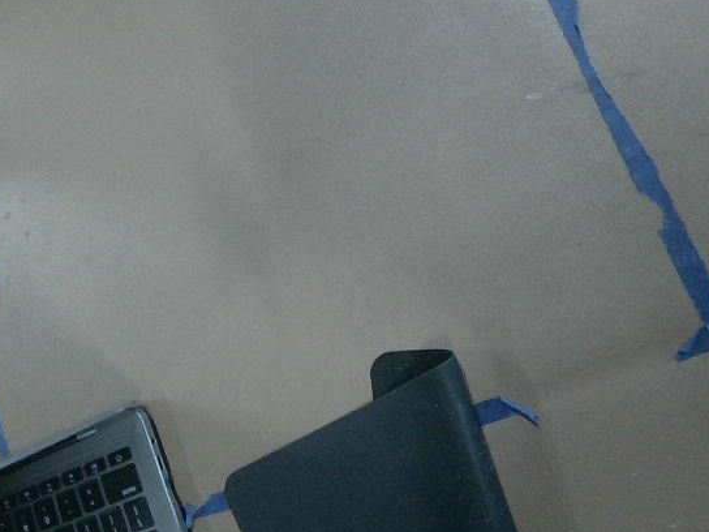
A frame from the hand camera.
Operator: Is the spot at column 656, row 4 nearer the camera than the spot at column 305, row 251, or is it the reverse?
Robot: The spot at column 656, row 4.
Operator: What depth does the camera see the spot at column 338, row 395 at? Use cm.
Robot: Roughly 29.5cm.
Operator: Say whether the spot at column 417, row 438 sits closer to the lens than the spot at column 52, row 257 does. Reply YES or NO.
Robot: YES.
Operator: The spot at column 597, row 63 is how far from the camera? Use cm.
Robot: Roughly 24.7cm.
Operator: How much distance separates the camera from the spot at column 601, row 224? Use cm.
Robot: Roughly 24.8cm.
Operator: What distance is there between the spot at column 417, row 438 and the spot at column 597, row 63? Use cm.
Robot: Roughly 17.8cm.
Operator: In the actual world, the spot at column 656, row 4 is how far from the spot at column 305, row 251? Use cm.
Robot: Roughly 18.7cm.
